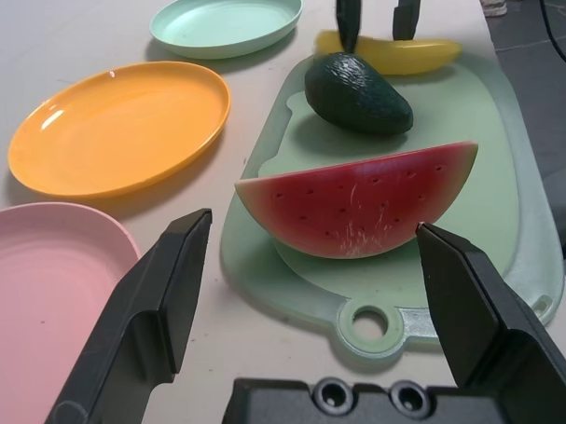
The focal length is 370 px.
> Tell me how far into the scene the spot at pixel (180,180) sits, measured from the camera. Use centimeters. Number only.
27.0
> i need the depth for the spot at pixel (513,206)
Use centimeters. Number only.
22.1
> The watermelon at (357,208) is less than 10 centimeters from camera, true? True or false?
false
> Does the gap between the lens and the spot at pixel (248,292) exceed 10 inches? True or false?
false
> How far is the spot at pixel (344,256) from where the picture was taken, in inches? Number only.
7.7
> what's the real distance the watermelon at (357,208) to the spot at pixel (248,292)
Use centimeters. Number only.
7.4
